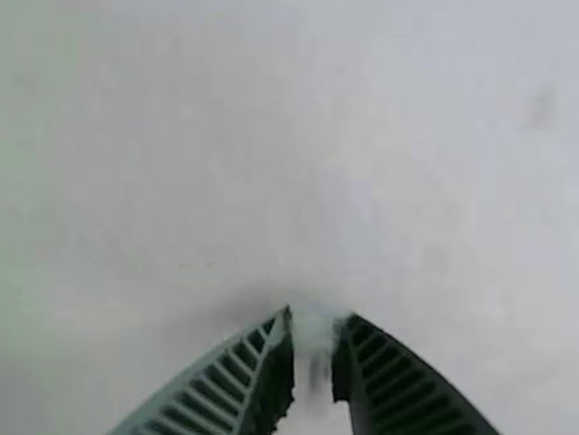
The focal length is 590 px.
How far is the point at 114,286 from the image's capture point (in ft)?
0.458

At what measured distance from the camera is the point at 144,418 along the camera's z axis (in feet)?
0.306

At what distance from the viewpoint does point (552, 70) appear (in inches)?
4.96

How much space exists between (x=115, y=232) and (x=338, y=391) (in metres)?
0.061

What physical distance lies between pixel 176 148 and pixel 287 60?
3.1 cm

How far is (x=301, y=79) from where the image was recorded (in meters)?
0.129

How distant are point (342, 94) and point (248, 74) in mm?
21

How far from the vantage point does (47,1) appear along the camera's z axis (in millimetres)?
128

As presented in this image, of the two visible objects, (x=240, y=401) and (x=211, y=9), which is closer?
(x=240, y=401)

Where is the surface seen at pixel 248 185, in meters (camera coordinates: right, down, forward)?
(-0.009, -0.007, 0.134)

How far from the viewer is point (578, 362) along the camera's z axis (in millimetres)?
139

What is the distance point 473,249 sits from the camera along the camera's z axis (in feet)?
0.442

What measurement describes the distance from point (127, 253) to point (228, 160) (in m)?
0.032

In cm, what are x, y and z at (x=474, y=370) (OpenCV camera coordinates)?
(4.5, 3.7, 14.0)

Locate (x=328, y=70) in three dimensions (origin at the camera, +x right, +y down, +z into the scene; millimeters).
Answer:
(8, -32, 128)

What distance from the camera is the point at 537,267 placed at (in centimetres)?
13.5

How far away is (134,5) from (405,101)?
0.199ft

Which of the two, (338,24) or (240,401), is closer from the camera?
(240,401)

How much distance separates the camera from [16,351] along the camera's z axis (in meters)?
0.144

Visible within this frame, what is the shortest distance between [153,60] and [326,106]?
38mm
